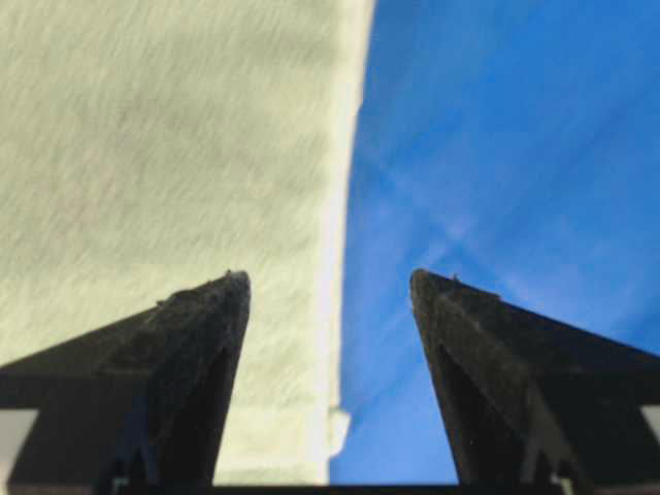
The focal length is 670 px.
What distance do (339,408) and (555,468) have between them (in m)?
0.193

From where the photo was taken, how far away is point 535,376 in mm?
91

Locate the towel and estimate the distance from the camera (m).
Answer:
(156, 135), 0.243 m

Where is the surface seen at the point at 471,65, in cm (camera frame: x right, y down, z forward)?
(5.9, -7.7, 26.9)

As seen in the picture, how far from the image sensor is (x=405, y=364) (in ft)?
0.917

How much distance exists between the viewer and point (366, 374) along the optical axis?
0.277 m

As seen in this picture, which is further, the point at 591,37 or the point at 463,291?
the point at 591,37

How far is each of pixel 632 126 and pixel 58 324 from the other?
0.244 metres

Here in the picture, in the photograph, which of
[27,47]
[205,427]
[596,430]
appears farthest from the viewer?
[27,47]

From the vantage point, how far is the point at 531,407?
9.3cm

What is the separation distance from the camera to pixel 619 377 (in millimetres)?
87

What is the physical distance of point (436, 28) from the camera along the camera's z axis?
264 millimetres

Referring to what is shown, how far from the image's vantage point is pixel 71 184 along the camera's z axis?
0.785ft

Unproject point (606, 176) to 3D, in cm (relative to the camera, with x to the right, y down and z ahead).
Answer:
(11.9, -3.4, 28.3)

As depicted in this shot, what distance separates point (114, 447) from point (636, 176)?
0.876 feet

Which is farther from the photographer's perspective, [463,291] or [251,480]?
[251,480]

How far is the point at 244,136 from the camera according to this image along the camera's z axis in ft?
0.815

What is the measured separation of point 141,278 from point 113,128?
0.055 metres
